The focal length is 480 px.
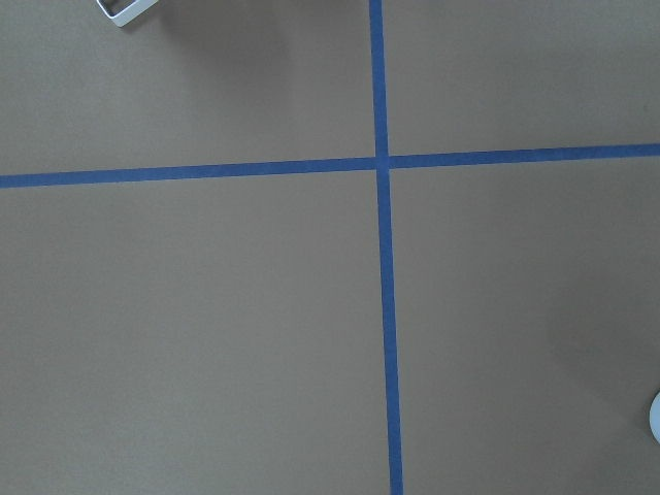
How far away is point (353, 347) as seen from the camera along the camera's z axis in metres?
0.374

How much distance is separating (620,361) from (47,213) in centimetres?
46.3

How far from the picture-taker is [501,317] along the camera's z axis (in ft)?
1.216

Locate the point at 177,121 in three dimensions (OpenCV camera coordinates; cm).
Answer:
(-12.1, -10.2, 38.0)

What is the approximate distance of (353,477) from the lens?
1.227 ft

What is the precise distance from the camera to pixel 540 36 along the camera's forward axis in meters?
0.371

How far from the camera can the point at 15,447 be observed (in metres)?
0.384

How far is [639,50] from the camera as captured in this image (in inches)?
14.52

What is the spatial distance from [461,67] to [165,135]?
0.782 feet

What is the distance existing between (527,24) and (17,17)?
40.7 centimetres

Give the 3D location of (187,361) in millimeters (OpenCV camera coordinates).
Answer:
(-113, 88, 379)

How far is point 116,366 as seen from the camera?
0.381 meters

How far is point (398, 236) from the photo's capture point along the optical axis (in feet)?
1.226

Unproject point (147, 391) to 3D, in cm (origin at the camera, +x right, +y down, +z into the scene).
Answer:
(-14.5, 11.2, 38.0)

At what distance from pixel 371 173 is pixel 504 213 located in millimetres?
107

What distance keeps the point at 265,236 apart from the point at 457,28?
22.1 centimetres

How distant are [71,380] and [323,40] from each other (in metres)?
0.335

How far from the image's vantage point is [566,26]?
1.216ft
